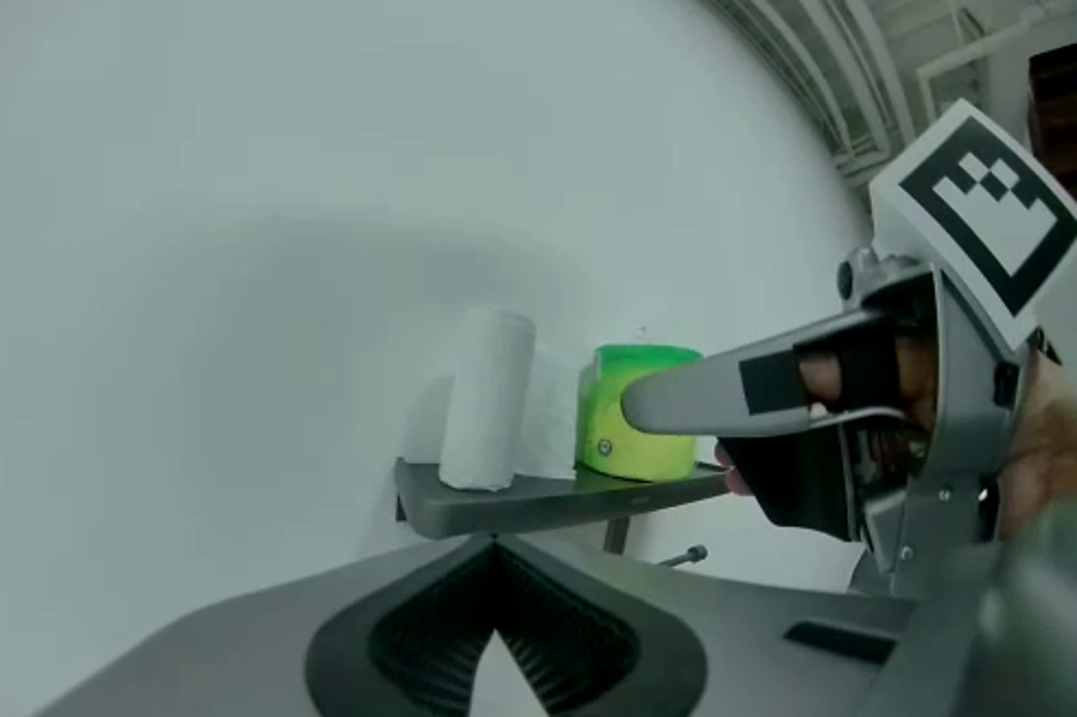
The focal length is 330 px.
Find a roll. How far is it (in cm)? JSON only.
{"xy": [496, 344], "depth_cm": 18.7}
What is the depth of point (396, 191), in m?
0.231
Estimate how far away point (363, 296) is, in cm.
22.4
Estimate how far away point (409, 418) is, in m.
0.236
